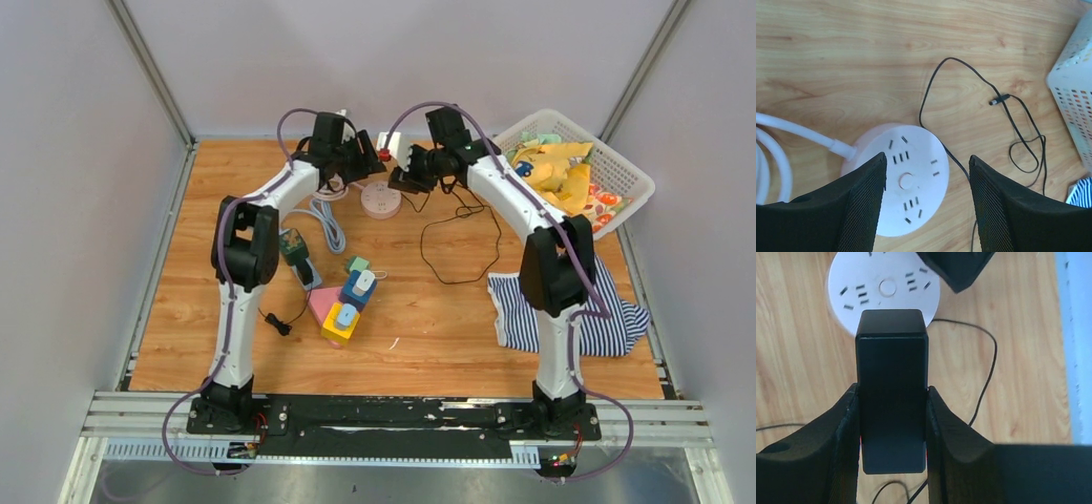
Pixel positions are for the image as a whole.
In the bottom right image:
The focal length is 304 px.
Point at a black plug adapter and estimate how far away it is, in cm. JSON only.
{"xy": [891, 361], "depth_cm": 12.1}
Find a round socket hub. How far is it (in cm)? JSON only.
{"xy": [883, 284], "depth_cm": 26.0}
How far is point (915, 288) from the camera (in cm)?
27.1
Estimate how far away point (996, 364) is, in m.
0.343
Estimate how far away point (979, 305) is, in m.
0.329
